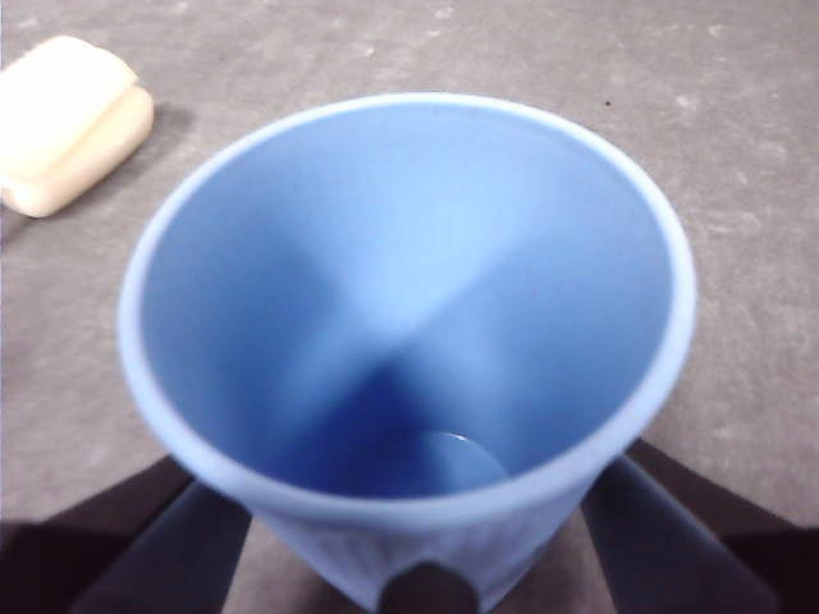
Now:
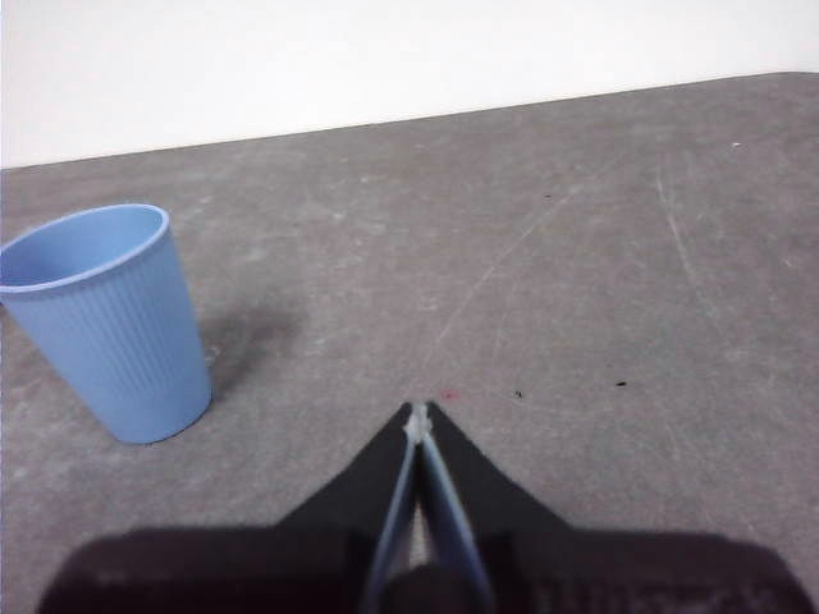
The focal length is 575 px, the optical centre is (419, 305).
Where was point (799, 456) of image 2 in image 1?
out of view
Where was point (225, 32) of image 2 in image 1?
out of view
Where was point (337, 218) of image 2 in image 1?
[684, 106]
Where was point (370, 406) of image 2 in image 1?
out of view
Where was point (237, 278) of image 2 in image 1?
hidden
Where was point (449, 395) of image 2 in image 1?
out of view
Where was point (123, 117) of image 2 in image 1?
out of view
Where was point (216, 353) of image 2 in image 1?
hidden
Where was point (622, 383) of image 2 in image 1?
out of view
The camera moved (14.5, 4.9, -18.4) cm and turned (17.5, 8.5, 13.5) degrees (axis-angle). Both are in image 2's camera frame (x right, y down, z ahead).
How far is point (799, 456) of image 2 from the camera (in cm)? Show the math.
Same point in image 1: out of view, so can't triangulate
Depth by eye ≈ 24.9 cm
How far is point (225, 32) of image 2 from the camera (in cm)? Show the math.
Same point in image 1: out of view, so can't triangulate
Depth by eye ≈ 67.0 cm
